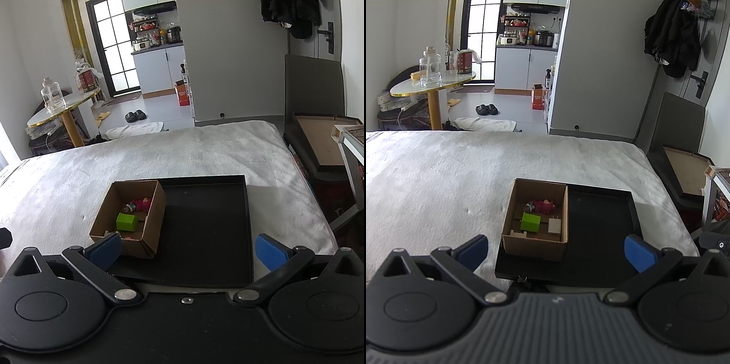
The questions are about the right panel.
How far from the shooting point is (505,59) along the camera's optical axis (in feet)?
8.685

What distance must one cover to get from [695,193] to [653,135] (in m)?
0.435

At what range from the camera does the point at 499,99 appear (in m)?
2.804

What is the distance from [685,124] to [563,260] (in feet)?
3.744

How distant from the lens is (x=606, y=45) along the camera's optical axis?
1507 mm

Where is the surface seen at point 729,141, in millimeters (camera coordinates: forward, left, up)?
(848, -1063, 246)

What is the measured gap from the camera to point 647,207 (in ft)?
2.382

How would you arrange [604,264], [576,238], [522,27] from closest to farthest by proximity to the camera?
[604,264] < [576,238] < [522,27]

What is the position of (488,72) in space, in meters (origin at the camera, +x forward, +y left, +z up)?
(3.184, 1.067, 1.921)

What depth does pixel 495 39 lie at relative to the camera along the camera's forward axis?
2801mm

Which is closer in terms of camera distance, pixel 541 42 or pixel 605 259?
pixel 605 259

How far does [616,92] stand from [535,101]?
108.4cm

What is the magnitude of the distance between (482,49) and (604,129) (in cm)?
256.1

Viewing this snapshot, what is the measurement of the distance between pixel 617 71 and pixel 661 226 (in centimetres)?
159.5

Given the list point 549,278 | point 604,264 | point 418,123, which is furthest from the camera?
point 418,123

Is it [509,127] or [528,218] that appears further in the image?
[509,127]

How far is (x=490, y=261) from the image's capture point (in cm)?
49.8

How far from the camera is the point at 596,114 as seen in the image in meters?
1.976

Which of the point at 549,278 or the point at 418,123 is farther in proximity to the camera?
the point at 418,123

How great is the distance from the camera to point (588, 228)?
2.055 feet

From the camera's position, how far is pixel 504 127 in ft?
6.798

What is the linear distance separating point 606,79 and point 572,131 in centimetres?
65.5

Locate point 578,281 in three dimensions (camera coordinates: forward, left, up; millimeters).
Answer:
(485, -76, -255)
